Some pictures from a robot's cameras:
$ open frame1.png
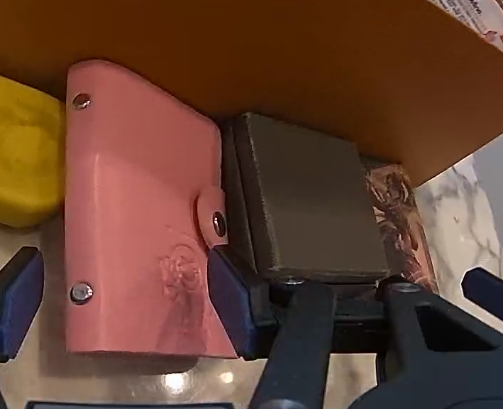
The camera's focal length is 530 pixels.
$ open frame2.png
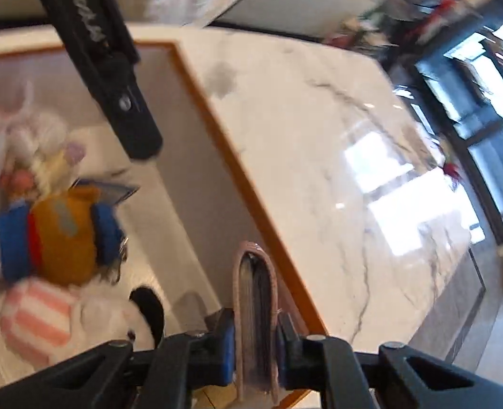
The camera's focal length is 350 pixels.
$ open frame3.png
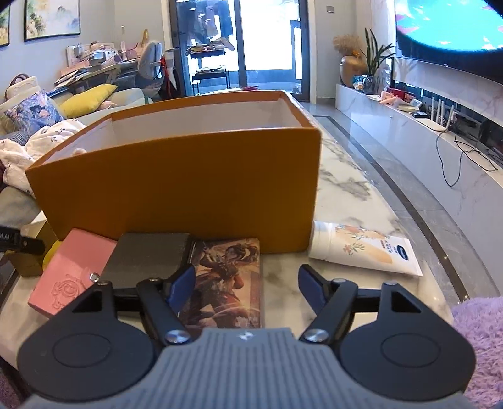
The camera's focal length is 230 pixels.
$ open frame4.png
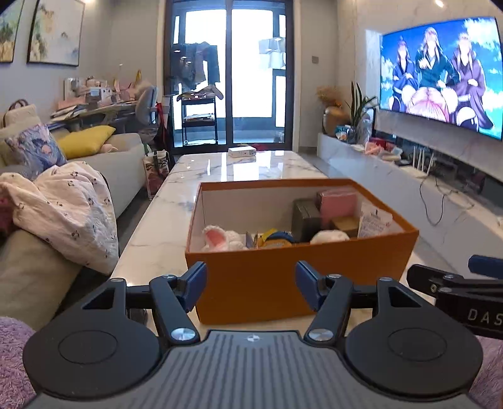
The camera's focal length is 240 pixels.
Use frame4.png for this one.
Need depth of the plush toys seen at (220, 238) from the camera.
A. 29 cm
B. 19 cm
A
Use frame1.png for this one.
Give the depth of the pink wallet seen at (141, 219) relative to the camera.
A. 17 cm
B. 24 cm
A
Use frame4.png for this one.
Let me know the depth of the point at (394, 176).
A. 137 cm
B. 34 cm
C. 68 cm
A
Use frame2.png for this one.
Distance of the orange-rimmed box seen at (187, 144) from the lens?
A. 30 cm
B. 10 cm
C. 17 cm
A
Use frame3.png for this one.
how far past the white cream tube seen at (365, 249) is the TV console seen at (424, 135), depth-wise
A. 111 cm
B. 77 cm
B
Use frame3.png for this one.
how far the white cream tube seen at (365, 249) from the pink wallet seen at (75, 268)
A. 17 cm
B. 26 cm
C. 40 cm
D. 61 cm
B
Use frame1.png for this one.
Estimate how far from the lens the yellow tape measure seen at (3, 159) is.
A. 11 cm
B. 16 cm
B
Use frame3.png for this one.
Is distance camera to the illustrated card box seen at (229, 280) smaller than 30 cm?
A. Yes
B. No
A
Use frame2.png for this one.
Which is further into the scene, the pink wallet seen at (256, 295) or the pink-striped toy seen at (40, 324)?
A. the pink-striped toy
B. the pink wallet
A
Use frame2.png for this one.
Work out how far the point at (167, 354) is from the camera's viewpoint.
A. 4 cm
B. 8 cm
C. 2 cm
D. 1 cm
B
